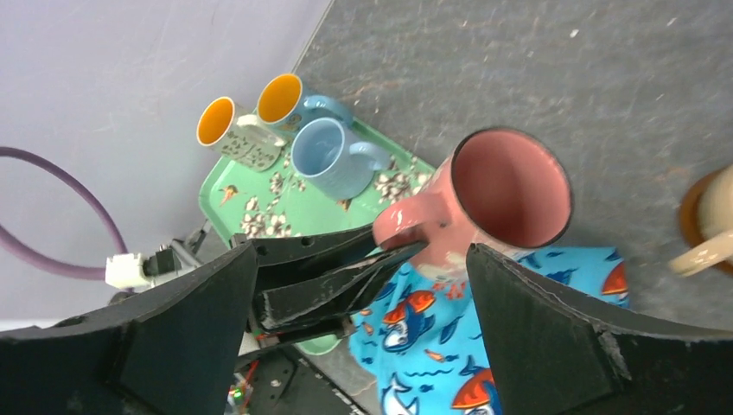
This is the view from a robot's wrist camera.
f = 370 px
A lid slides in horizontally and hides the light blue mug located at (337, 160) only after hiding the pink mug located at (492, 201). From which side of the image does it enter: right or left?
right
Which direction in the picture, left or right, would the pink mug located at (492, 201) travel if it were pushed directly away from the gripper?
right
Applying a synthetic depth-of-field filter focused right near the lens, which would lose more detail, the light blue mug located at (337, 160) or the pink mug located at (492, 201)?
the light blue mug
